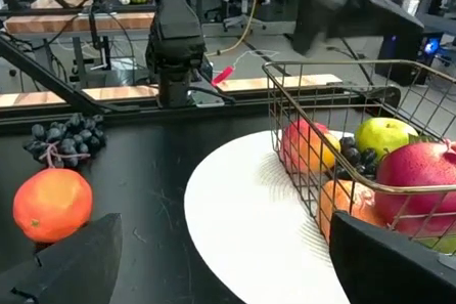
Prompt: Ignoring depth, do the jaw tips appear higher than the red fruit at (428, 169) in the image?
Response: No.

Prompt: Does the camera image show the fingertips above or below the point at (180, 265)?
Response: In the camera image, the fingertips are above the point at (180, 265).

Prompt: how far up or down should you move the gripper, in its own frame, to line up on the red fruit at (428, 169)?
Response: It's 2.8 centimetres down in the gripper's frame.

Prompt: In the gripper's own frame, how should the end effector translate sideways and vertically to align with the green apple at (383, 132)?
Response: Shift 21.1 centimetres right and 3.9 centimetres down.

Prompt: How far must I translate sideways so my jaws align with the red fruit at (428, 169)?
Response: About 15.9 centimetres right.

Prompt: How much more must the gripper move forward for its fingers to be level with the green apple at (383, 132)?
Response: That'd be 29.8 centimetres.

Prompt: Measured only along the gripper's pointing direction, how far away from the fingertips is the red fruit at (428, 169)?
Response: The red fruit at (428, 169): 13.5 centimetres.

